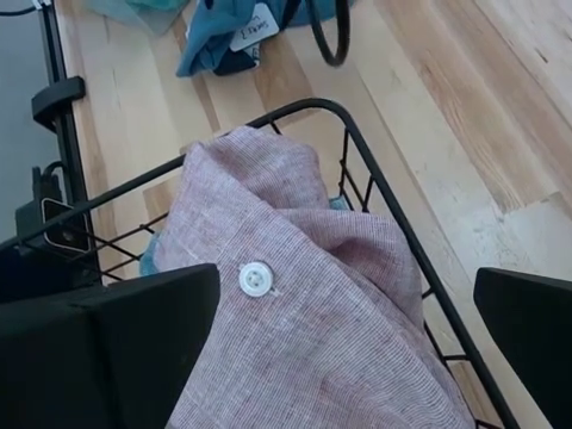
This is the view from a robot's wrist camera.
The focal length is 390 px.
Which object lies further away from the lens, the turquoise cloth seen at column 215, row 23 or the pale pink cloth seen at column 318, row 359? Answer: The turquoise cloth.
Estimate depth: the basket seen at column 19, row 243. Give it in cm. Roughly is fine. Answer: 21 centimeters.
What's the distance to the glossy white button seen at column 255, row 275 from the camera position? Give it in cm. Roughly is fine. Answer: 15 centimeters.
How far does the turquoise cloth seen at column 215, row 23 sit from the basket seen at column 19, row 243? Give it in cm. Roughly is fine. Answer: 22 centimeters.
